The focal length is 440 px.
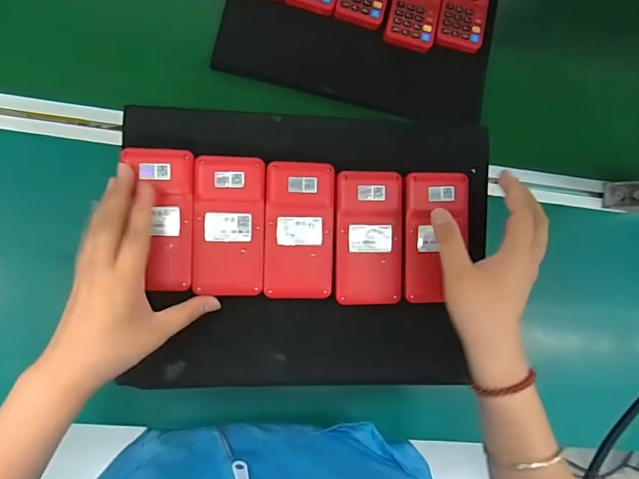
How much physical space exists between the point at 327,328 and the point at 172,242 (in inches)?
6.34

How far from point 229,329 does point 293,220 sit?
0.114 metres

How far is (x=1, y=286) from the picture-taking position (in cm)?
68.1

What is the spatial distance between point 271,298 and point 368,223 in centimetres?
11.2

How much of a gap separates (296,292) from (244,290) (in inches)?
1.86

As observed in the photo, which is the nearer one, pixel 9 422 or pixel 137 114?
pixel 9 422

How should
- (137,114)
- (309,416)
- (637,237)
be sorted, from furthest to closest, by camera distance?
(637,237), (309,416), (137,114)

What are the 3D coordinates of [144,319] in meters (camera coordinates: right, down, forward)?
(-0.139, 0.063, 0.343)

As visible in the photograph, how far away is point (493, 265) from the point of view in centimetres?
35.8

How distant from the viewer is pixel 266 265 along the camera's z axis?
395 millimetres

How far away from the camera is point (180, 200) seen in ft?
1.240

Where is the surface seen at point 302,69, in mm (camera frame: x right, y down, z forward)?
(-24, -233, 601)

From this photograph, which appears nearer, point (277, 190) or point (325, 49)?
point (277, 190)

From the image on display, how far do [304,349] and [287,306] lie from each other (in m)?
0.047

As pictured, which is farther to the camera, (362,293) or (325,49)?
(325,49)

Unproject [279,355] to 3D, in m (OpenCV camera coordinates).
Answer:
(-0.039, 0.109, 0.413)

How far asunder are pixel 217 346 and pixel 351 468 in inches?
6.00

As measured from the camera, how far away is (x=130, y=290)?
1.098 ft

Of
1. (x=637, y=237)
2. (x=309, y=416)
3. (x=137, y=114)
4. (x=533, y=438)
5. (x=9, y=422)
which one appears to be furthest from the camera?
(x=637, y=237)

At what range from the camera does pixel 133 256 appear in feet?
1.101

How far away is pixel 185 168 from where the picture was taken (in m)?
0.377

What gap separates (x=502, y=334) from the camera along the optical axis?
0.355m

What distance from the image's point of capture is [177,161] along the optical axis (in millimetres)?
375
